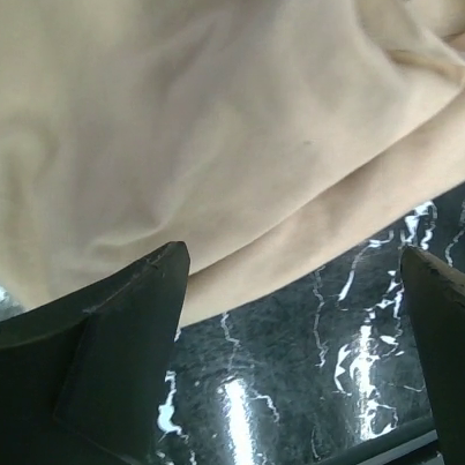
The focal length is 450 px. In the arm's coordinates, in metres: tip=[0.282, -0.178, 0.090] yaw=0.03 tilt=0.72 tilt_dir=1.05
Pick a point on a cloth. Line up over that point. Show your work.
Cloth: pixel (284, 107)
Where the gripper would land: (246, 215)
Gap right in the image ≈ 0.008 m
Gap up in the image ≈ 0.047 m
Image right, in the arm's axes = (cos(yaw), sin(yaw)) = (cos(0.03), sin(0.03)) = (1.000, 0.030)
Image up, in the arm's axes = (-sin(yaw), cos(yaw)) = (-0.030, 1.000)
Move = gap right × image right + gap up × image up = 0.008 × (1.000, 0.030) + 0.047 × (-0.030, 1.000) = (0.007, 0.047) m
Goal = tip + move = (0.282, -0.178) + (0.007, 0.047) = (0.289, -0.131) m
Length of the move = √(0.007² + 0.047²) = 0.048 m
Lined up before moving (within 0.02 m)? 0.048 ≥ 0.02, so no
